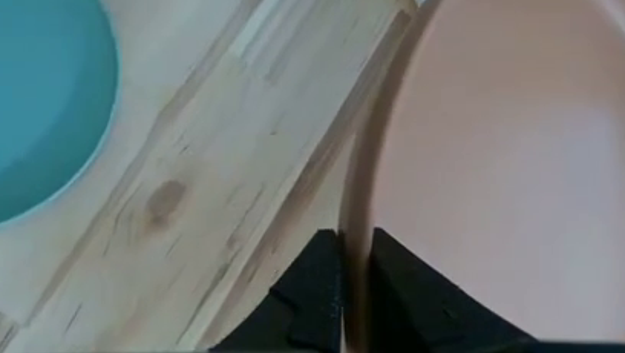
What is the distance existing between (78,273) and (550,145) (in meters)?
0.259

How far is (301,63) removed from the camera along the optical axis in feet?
1.160

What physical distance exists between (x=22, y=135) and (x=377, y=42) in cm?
25.0

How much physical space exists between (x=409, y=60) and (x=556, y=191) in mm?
86

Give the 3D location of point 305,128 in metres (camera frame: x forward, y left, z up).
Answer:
(0.350, 0.005, 0.034)

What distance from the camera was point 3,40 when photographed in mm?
286

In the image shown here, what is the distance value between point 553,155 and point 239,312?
22.4cm

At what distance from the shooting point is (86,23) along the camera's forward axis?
0.980ft

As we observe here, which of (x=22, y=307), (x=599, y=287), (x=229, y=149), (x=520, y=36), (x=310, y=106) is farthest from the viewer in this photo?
(x=310, y=106)

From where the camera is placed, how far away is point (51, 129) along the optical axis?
29.0 centimetres

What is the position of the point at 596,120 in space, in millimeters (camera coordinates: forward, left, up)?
(172, -98, 19)

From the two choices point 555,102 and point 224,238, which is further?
point 224,238

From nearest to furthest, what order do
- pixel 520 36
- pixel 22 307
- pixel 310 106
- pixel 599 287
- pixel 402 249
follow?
pixel 402 249
pixel 520 36
pixel 599 287
pixel 22 307
pixel 310 106

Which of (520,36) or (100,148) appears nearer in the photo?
(520,36)

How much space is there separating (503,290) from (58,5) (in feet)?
0.961

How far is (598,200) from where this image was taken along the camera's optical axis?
17.4cm

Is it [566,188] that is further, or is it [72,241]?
[72,241]

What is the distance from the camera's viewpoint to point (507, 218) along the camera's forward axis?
0.497 feet

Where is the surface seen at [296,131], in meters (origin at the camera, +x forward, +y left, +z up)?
(0.347, 0.011, 0.032)

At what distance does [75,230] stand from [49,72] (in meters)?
0.096

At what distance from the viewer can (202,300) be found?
314 millimetres

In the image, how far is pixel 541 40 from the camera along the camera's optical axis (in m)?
0.154

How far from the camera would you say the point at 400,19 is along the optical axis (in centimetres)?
38.7
